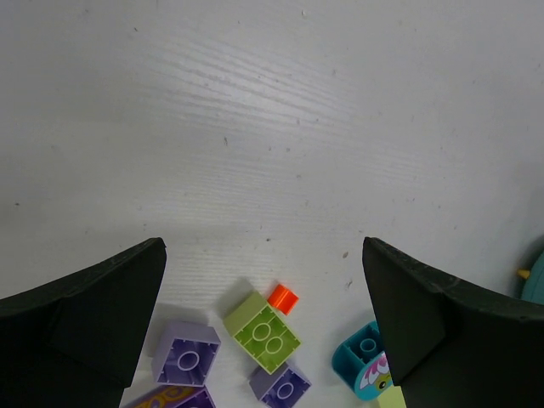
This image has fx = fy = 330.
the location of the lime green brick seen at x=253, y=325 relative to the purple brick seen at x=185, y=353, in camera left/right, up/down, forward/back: 4.0 centimeters to the right, 1.1 centimeters up and 1.9 centimeters forward
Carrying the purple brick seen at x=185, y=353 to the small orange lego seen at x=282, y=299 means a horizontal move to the right in the frame.
